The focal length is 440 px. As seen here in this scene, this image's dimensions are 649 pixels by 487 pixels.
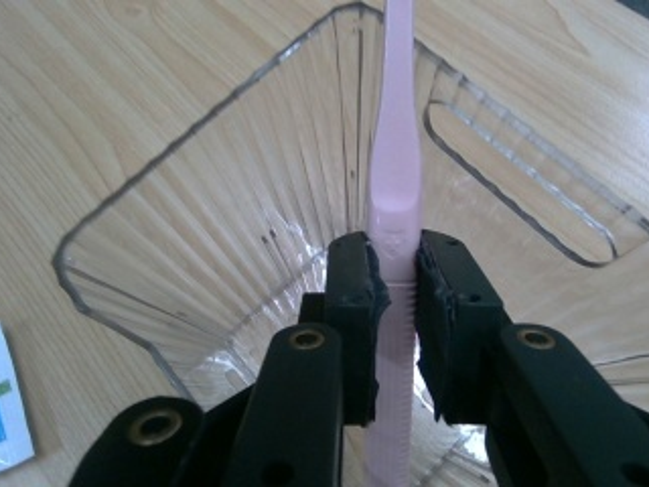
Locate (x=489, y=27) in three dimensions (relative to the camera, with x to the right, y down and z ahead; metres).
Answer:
(0.095, -0.124, 0.246)

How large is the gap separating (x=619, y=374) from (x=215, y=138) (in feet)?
0.71

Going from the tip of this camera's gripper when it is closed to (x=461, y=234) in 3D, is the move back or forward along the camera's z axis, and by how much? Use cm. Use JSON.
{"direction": "forward", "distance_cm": 9.0}

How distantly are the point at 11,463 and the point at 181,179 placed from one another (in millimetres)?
133

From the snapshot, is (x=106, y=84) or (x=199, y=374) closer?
(x=199, y=374)

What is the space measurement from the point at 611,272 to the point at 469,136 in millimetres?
93

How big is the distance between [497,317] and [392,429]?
5.0 centimetres

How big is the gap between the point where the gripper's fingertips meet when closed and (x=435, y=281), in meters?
0.03

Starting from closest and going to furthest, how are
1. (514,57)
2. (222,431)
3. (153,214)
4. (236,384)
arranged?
(222,431)
(236,384)
(153,214)
(514,57)

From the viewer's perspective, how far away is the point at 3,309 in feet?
0.67

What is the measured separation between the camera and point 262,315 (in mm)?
195

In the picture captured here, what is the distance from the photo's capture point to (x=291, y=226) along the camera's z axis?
20.9 centimetres

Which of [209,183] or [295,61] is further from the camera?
[295,61]

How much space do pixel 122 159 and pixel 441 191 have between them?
0.527 ft

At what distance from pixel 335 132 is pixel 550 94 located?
0.12m

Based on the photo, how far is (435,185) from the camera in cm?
21.2

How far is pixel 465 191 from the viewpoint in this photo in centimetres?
20.9

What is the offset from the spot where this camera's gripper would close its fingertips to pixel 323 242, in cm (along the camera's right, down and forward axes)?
(-1.7, -0.7, 9.4)

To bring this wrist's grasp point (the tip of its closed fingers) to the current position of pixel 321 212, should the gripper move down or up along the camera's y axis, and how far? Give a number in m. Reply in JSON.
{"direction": "up", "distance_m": 0.021}

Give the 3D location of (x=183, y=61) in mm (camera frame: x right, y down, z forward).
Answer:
(-78, -101, 251)

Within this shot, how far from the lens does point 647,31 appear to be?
0.777ft

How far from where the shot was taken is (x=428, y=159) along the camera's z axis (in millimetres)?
217

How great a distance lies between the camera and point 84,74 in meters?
0.25

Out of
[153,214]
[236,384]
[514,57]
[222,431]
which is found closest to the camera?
[222,431]

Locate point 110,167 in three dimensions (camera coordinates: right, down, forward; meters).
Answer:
(-0.107, -0.038, 0.229)

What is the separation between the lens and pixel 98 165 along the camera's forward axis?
230 millimetres

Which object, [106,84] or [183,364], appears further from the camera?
[106,84]
